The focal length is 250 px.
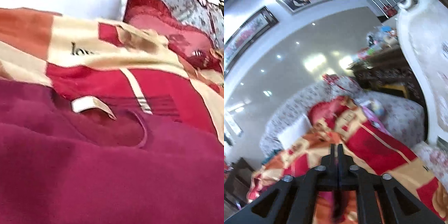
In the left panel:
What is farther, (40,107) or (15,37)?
(15,37)

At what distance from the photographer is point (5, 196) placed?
0.147 meters

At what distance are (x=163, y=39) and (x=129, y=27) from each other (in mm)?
312

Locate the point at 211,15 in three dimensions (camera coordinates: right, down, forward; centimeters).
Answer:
(44.3, -43.0, 99.3)

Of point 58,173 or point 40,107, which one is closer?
point 58,173

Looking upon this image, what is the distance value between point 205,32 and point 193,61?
30.5 cm

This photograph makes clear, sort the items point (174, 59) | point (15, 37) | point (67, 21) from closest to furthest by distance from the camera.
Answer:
1. point (15, 37)
2. point (67, 21)
3. point (174, 59)

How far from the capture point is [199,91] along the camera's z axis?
17.34 inches

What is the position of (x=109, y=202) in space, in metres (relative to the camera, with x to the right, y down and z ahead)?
(-0.001, 0.065, 0.176)

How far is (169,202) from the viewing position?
0.186 m

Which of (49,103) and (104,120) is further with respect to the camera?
(104,120)

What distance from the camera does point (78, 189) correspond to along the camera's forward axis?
175 mm

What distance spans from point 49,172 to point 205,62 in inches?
28.56

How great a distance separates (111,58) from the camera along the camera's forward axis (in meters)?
0.430

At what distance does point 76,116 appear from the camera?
24.0cm

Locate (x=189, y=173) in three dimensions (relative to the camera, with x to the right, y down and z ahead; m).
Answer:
(0.070, 0.050, 0.213)

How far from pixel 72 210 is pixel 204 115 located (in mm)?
294

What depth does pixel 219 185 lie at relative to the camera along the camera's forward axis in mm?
212

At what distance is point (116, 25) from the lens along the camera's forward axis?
49.9cm

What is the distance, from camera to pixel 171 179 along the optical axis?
0.205 metres

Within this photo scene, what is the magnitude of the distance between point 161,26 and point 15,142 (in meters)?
0.780

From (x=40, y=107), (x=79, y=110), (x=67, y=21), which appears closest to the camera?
(x=40, y=107)

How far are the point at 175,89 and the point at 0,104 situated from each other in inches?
11.01
